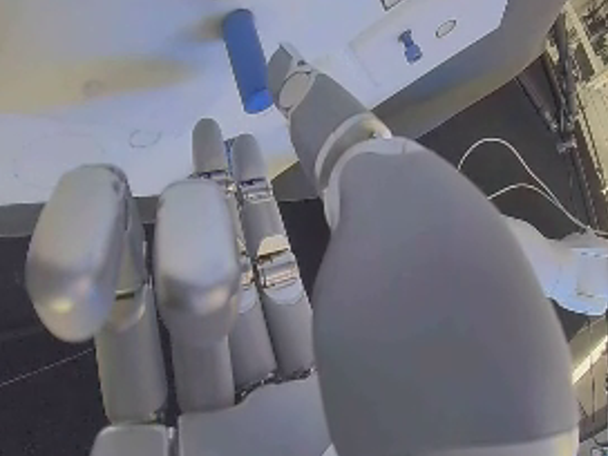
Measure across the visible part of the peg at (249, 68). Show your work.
Actual size ≈ 4.4 cm
Edges: (233, 12), (262, 111)
Apparent size = √((262 − 233)² + (111 − 12)²) = 103 px
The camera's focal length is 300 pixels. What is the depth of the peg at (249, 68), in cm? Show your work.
Distance = focal length × actual size / apparent size = 300 × 4.4 / 103 = 12.8 cm
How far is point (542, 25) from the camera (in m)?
0.399
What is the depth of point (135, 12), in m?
0.110
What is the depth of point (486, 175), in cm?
73.3
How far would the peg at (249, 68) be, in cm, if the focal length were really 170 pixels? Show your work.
Distance = focal length × actual size / apparent size = 170 × 4.4 / 103 = 7.3 cm
